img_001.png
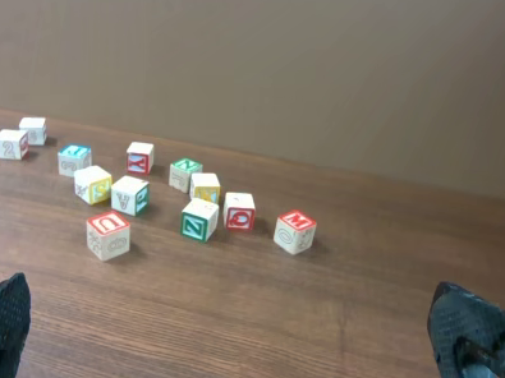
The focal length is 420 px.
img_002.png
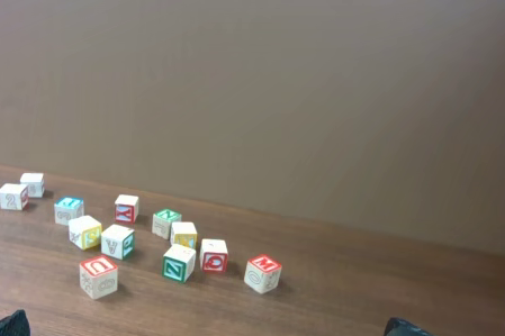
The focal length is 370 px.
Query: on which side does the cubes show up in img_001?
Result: left
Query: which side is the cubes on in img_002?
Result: left
